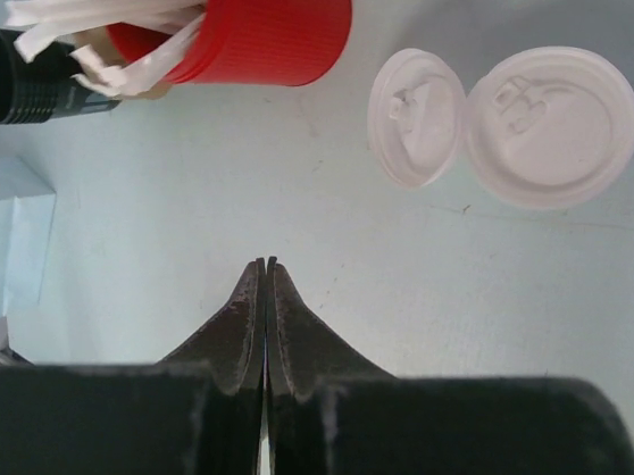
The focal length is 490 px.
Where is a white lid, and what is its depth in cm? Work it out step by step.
Location: (542, 125)
Endpoints: (503, 61), (503, 199)
Size in the image = 199 - 61 = 138 px
Physical size ≈ 8.3 cm
Distance from the camera = focal length * physical size / size in the image = 490 * 8.3 / 138 = 29.5 cm
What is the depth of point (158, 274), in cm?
57.3
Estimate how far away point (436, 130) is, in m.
0.323
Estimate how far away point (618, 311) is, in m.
0.302
